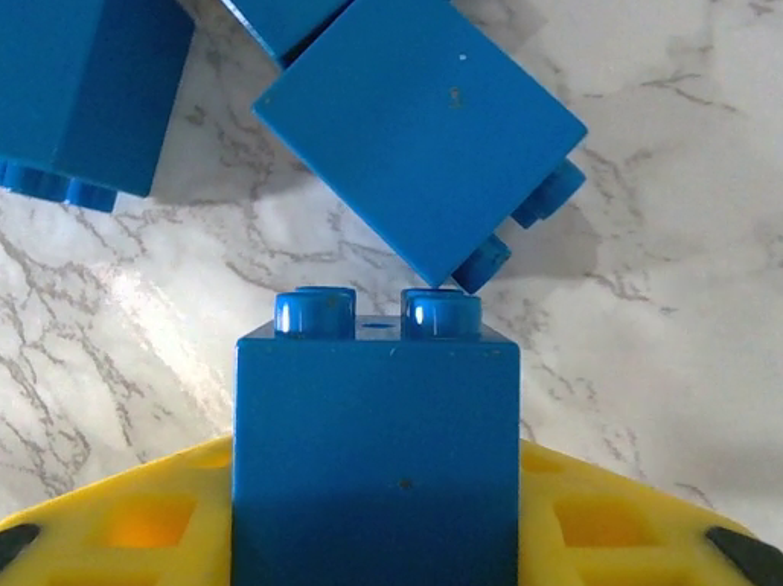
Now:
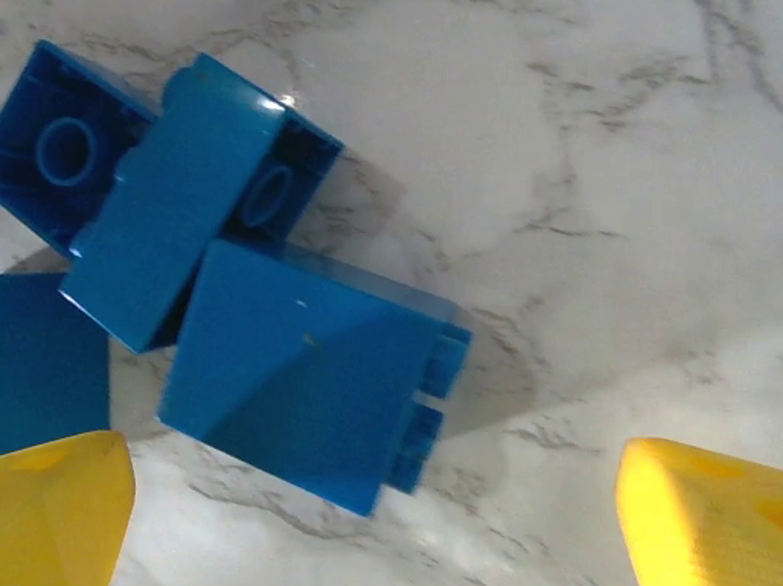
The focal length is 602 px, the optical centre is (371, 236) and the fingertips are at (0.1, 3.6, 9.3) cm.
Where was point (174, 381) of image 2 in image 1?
[287, 78]
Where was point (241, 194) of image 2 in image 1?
out of view
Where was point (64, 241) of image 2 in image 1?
out of view
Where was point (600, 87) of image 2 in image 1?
out of view
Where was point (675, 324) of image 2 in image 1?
[771, 207]
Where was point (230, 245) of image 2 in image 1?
out of view
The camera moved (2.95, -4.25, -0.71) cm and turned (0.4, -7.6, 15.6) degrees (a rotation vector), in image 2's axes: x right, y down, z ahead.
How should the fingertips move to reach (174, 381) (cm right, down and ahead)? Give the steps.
Match in image 1: (287, 78)
Lens distortion: small
Corrected for the turn = (287, 78) rotated by (-0.4, 7.6, -15.6) degrees = (328, 102)
Disparity in y = 102 - 381 = -279 px
Pixels from centre = 102 - 236 = -134 px
Depth = (focal length × move down - pixels from centre × move ahead) / disparity = (602 × (-4.25) - (-134) × (-0.71)) / (-279) = (-2558.5 - 95.14) / (-279) = -2653.64 / (-279) = 9.5 cm
Right of the camera = (x - centre x) × depth / focal length = (174 - 371) × 9.5 / 602 = -3.1 cm
Down from the camera = (y - centre y) × depth / focal length = (381 - 236) × 9.5 / 602 = 2.3 cm
From the fingertips = (right, down, depth) - fingertips = (-3.1, 2.3, 9.5) - (0.1, 3.6, 9.3) = (-3.2, -1.3, 0.2) cm
Is that point where the fingertips would close? maybe
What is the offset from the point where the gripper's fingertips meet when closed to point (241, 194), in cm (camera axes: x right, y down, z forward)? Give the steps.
Match in image 1: out of view, so can't triangulate
Depth ≈ 9.6 cm
Right of the camera = (x - centre x) × depth / focal length = (241 - 371) × 9.6 / 602 = -2.1 cm
Down from the camera = (y - centre y) × depth / focal length = (194 - 236) × 9.6 / 602 = -0.7 cm
From the fingertips = (right, down, depth) - fingertips = (-2.1, -0.7, 9.6) - (0.1, 3.6, 9.3) = (-2.2, -4.3, 0.3) cm
Is that point where the fingertips would close? no
